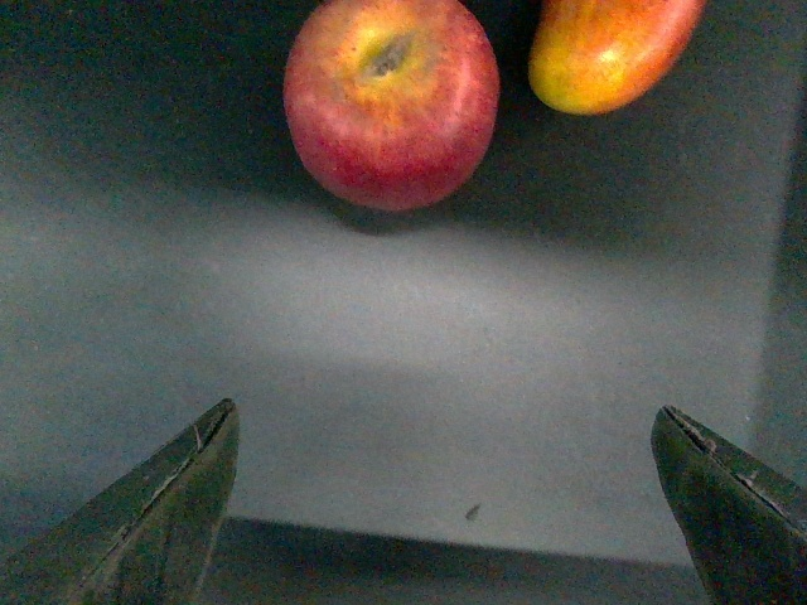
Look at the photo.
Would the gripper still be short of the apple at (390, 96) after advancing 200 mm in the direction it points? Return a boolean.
False
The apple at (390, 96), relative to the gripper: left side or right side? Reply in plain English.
Going by the photo, left.
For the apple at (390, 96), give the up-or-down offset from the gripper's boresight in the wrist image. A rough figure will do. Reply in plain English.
Should be 49 mm up.
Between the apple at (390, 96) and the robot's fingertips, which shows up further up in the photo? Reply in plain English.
The apple at (390, 96) is further up in the photo.
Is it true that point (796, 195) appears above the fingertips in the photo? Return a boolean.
True.
